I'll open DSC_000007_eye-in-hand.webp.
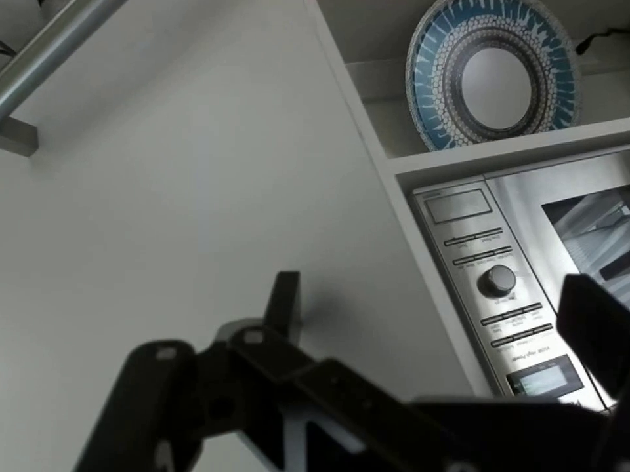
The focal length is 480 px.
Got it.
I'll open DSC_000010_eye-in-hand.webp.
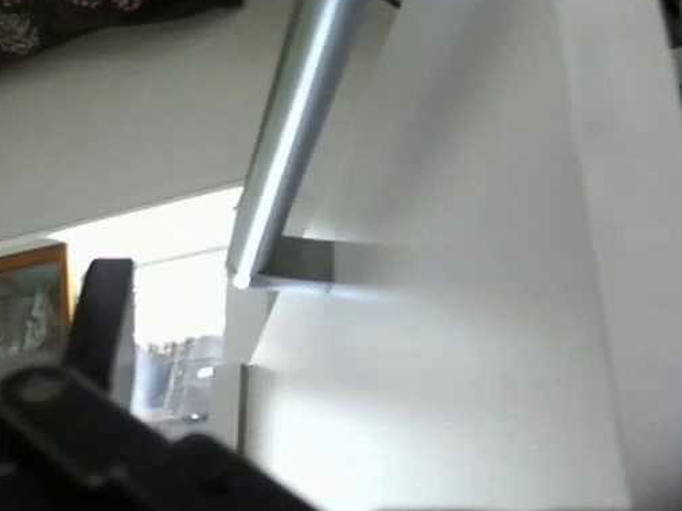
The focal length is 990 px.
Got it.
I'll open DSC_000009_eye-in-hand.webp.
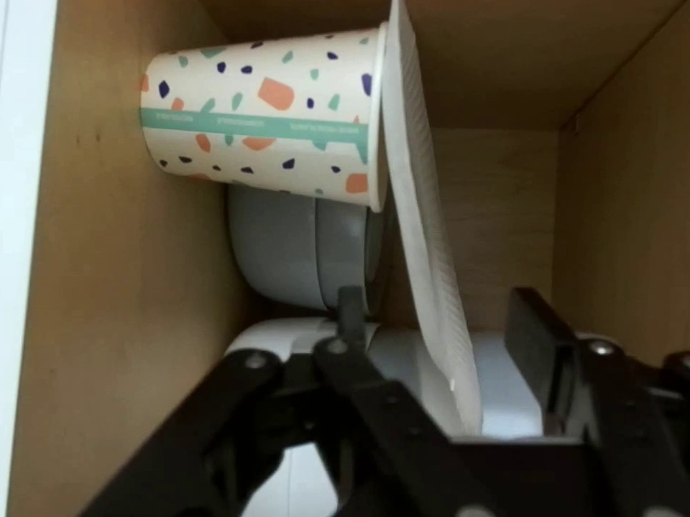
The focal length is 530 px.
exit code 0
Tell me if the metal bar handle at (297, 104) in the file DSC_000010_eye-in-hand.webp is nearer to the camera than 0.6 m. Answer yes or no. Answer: Yes
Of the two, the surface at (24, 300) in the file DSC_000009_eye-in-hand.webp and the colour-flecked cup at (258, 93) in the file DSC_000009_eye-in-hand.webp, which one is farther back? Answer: The colour-flecked cup at (258, 93) in the file DSC_000009_eye-in-hand.webp
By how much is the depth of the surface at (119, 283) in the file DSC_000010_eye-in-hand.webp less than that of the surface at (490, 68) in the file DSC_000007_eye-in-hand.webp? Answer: 0.846 m
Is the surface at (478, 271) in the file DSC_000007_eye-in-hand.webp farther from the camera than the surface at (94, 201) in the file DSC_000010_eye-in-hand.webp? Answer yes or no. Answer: No
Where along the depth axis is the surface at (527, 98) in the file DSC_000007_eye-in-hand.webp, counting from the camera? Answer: 1.006 m
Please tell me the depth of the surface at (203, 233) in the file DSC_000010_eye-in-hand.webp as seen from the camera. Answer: 1.112 m
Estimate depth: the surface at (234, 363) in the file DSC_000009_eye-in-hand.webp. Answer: 0.115 m
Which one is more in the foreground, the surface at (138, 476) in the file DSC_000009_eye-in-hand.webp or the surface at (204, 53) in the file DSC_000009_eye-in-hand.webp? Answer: The surface at (138, 476) in the file DSC_000009_eye-in-hand.webp
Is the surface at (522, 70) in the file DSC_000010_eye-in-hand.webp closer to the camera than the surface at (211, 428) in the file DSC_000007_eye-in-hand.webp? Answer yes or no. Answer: No
